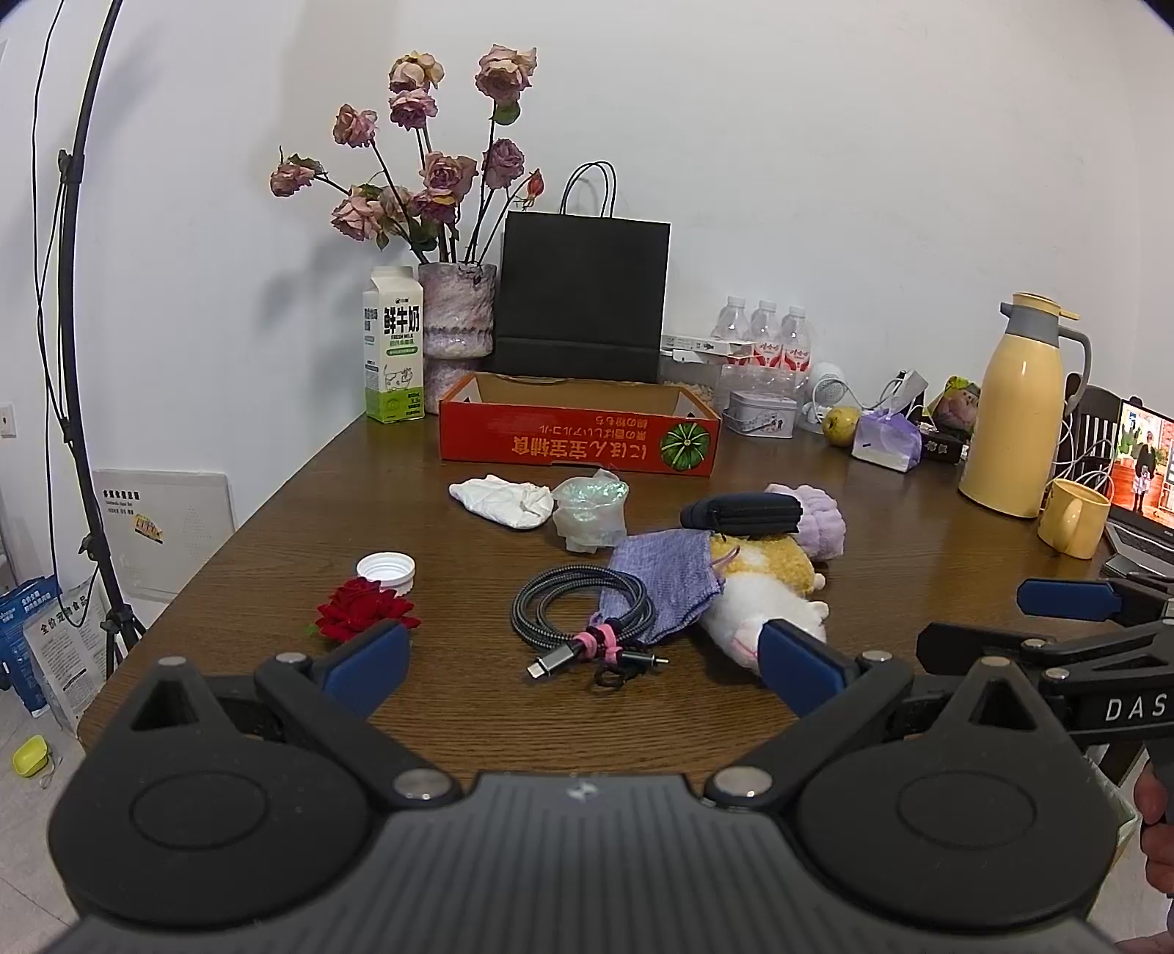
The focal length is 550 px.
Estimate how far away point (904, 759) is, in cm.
5.7
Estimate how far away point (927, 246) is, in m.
0.913
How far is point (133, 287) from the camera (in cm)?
78.2
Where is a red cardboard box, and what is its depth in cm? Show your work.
Position in the image: (617, 425)
Endpoints: (440, 414), (718, 432)
Size in the image = √((718 - 440)² + (432 - 414)²) = 279 px
Physical size ≈ 32.2 cm
Distance from the camera = focal length × physical size / size in the image = 550 × 32.2 / 279 = 63.5 cm
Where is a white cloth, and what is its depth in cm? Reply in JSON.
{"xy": [515, 505], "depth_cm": 49.2}
